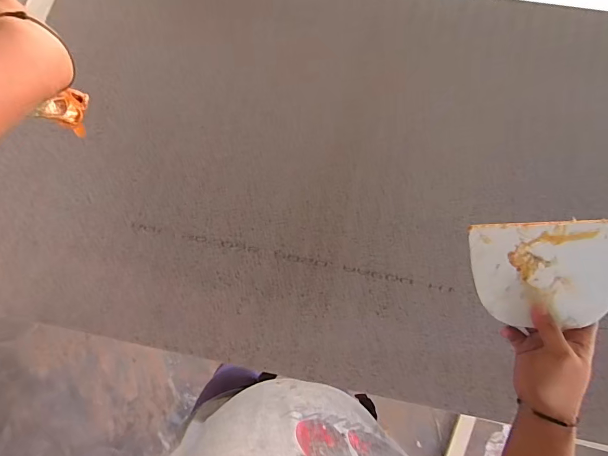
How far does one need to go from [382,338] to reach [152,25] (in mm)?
791

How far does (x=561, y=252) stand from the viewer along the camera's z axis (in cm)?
43.3

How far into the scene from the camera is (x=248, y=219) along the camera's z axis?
67.6 cm

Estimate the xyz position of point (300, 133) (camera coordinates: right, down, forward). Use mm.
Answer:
(-6, -180, 715)

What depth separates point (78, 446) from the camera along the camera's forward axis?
1345 millimetres

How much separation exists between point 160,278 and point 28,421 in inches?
47.82

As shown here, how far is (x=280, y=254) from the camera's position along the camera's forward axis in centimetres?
65.7

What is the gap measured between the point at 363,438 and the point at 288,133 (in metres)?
0.526

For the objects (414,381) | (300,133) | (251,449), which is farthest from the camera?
(300,133)

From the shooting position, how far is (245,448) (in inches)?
10.91

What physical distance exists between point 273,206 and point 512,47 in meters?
0.548

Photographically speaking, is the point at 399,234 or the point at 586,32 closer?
the point at 399,234

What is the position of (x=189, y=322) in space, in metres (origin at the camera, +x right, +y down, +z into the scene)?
(-0.188, 0.154, 0.623)

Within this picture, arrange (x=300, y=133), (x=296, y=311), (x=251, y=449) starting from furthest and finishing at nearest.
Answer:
(x=300, y=133) > (x=296, y=311) > (x=251, y=449)

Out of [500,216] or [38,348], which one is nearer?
[500,216]

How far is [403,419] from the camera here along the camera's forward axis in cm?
133.8

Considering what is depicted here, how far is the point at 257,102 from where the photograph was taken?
742mm

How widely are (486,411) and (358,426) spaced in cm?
27.2

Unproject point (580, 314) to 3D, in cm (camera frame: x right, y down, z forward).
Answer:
(31.2, 9.7, 42.8)

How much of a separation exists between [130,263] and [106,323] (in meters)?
0.105

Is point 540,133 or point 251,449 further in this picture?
point 540,133

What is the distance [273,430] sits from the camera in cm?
31.9

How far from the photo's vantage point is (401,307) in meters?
0.621
